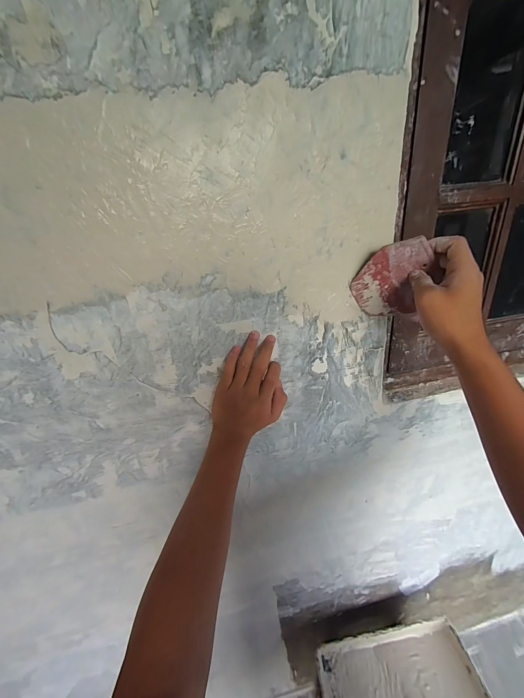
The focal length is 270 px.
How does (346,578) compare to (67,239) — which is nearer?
(67,239)

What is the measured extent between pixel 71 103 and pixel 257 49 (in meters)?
0.180

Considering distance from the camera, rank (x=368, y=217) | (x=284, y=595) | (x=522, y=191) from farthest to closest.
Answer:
1. (x=284, y=595)
2. (x=522, y=191)
3. (x=368, y=217)

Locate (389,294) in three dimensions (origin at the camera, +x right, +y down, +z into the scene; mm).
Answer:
(172, -73, 361)

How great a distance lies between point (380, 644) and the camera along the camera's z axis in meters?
0.680

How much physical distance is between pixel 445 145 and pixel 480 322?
24.9 cm

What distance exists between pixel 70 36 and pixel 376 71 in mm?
288

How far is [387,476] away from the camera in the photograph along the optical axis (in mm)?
546

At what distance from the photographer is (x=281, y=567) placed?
0.612 m

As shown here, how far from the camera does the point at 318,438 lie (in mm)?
462

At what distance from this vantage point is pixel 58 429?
1.196 feet

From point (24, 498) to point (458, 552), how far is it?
1030mm

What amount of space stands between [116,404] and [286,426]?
25.8cm

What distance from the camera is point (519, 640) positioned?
3.038ft

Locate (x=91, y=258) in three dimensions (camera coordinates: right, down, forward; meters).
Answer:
(-0.187, -0.099, 0.293)

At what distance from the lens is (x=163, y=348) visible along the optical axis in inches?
13.81

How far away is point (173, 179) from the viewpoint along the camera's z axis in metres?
0.280

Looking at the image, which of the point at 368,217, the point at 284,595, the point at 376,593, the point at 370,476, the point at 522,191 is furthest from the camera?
the point at 376,593

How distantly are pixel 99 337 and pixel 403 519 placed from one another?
726mm

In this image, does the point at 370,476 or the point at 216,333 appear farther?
the point at 370,476

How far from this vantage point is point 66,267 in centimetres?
28.9

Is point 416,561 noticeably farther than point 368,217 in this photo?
Yes

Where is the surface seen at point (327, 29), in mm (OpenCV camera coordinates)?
(63, -309, 258)
